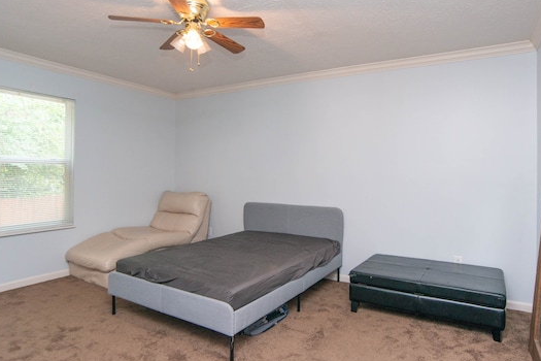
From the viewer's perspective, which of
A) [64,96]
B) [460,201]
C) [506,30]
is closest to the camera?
[506,30]

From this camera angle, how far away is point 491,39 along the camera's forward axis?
3115 mm

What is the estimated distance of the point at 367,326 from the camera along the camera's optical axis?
3.02 m

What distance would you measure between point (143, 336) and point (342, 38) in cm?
309

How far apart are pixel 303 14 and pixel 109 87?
323 centimetres

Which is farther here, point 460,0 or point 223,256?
point 223,256

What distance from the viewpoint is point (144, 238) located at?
171 inches

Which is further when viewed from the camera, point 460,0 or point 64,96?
point 64,96

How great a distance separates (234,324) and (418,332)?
5.14 feet

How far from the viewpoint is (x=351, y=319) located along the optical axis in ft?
10.4

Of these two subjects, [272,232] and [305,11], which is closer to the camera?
[305,11]

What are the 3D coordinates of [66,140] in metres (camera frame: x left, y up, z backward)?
(2.53, 0.50, -4.40)

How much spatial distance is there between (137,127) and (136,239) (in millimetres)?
1776

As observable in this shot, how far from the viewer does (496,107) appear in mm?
3334

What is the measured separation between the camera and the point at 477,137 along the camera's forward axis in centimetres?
342

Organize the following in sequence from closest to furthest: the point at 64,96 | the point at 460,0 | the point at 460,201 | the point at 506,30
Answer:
the point at 460,0 < the point at 506,30 < the point at 460,201 < the point at 64,96

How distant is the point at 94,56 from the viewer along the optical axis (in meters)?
3.83

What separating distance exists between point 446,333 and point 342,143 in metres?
2.22

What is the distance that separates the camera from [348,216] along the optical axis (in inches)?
164

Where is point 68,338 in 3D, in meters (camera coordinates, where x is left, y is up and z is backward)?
(1.58, -1.23, -2.85)

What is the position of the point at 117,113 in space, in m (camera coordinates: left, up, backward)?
(2.13, 0.94, -4.92)

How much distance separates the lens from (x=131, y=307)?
3437 mm

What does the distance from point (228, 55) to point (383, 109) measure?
72.7 inches
